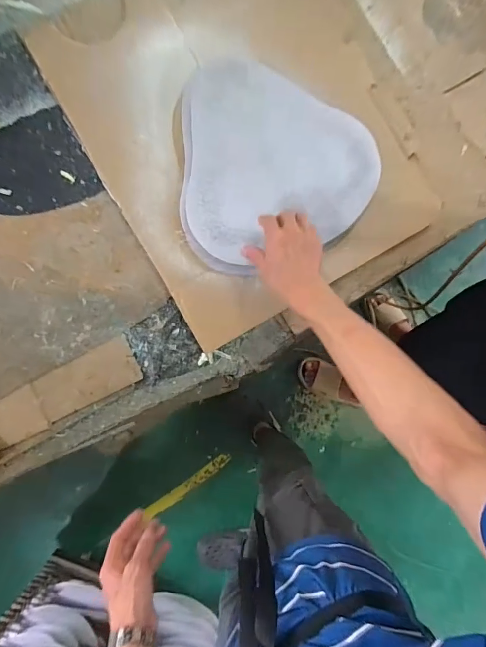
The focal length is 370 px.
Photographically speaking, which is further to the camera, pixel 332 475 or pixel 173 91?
pixel 332 475

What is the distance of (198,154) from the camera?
611mm

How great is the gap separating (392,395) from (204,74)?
0.58m

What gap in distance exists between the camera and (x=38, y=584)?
3.515ft

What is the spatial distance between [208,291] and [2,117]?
1.437 feet

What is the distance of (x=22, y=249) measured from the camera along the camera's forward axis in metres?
0.59

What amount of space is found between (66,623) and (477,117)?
56.86 inches

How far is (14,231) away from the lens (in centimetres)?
59.4

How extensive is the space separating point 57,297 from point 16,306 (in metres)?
0.06

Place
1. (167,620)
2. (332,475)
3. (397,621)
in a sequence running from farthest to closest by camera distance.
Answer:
(332,475) > (167,620) > (397,621)

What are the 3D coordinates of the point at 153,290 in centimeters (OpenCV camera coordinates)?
(-15.3, -5.7, 63.2)

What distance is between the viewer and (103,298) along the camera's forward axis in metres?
0.61

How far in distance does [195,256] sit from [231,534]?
103.3cm

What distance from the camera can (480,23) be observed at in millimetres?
758

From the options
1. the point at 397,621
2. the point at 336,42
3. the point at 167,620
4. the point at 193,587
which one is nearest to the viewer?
the point at 397,621

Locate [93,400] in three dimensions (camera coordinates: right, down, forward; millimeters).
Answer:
(-245, 126, 607)

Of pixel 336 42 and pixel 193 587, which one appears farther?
pixel 193 587

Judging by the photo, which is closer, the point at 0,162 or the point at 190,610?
the point at 0,162

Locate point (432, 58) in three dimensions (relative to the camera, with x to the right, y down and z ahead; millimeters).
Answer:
(357, -500, 699)

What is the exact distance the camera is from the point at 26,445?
598mm

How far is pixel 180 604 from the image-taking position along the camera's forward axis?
42.78 inches

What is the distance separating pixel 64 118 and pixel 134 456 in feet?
3.55

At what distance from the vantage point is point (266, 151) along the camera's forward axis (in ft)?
2.08
